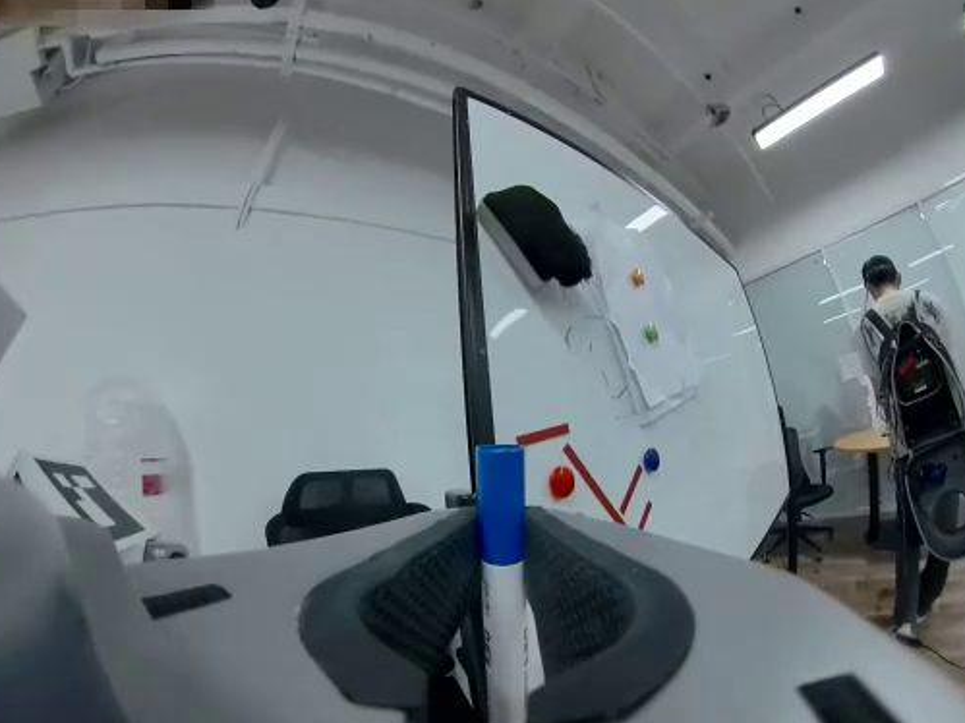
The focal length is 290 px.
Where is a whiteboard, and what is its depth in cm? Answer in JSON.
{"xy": [561, 348], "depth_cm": 31.3}
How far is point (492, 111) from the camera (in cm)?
39.8
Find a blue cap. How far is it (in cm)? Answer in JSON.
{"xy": [501, 464], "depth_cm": 10.1}
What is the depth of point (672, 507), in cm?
34.3
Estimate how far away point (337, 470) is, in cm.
86.9
